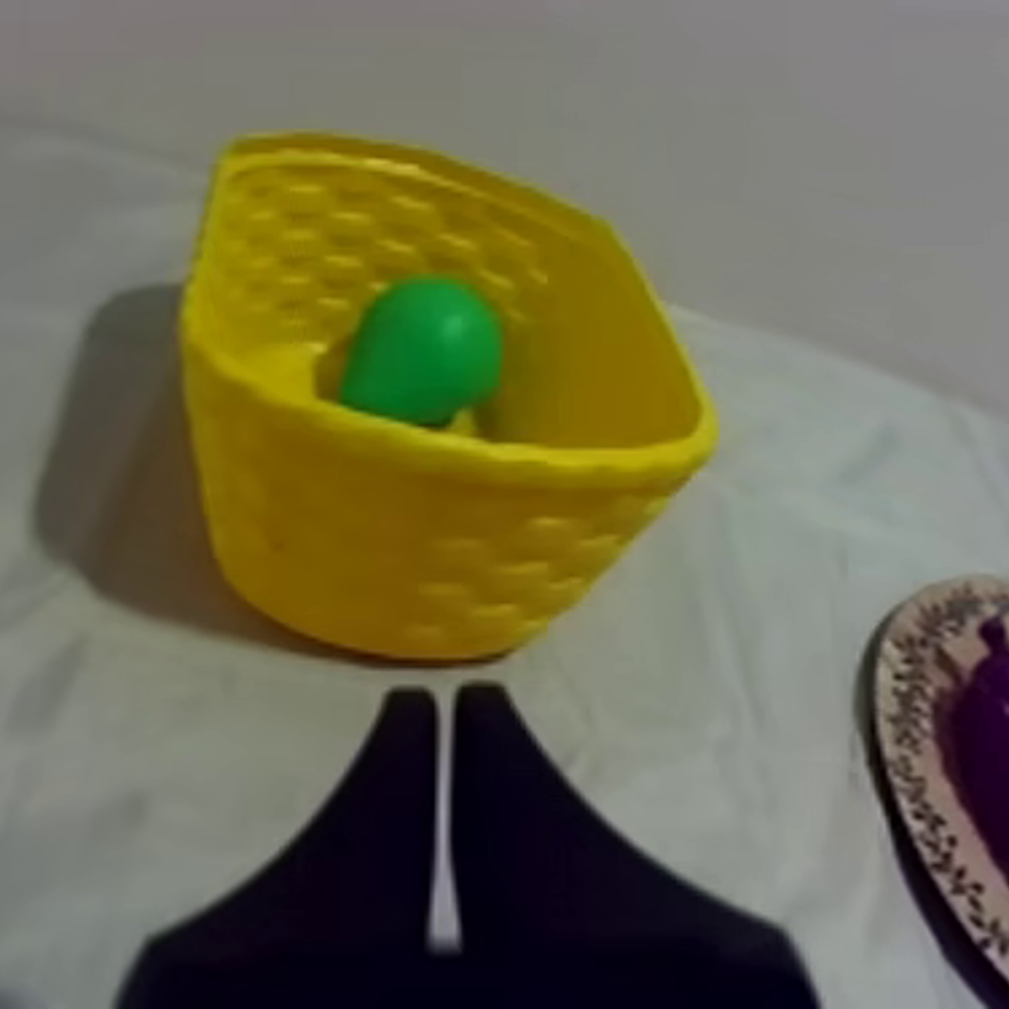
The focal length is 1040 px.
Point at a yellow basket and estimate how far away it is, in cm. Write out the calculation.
Location: (409, 538)
Edges: (183, 351), (689, 473)
Size in pixels = sqrt((689 - 183)**2 + (473 - 351)**2) = 520 px
True size ~ 16.6 cm
Depth = focal length * true size / size in pixels = 1040 * 16.6 / 520 = 33.2 cm
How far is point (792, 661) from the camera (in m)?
0.45
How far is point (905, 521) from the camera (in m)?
0.57
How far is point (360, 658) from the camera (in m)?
0.38
